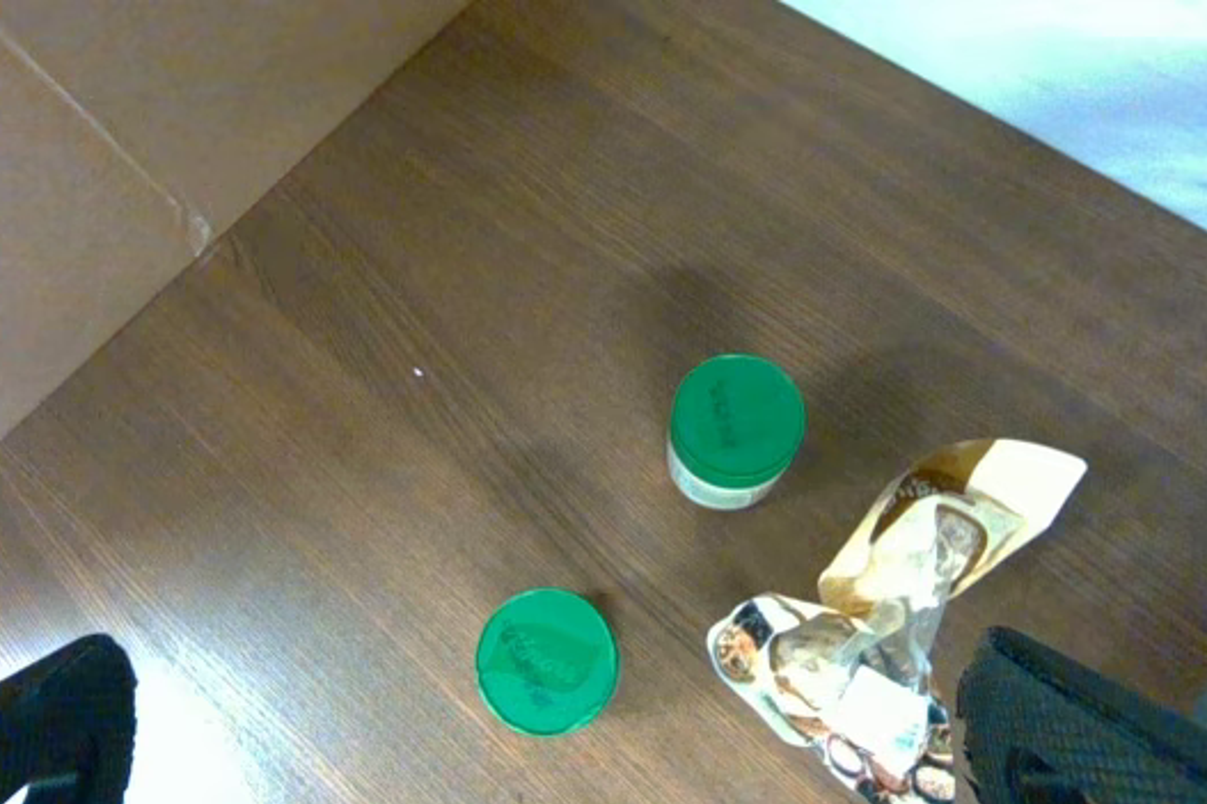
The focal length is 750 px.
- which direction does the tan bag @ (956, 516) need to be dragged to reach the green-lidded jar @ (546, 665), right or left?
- Left.
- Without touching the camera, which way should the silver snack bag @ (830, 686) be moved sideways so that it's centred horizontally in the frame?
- Left.
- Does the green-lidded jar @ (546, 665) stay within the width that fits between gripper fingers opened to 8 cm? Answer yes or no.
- Yes.
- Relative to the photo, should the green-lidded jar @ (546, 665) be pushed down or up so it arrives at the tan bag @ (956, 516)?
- Up.
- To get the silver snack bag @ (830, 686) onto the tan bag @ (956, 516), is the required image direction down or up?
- Up.
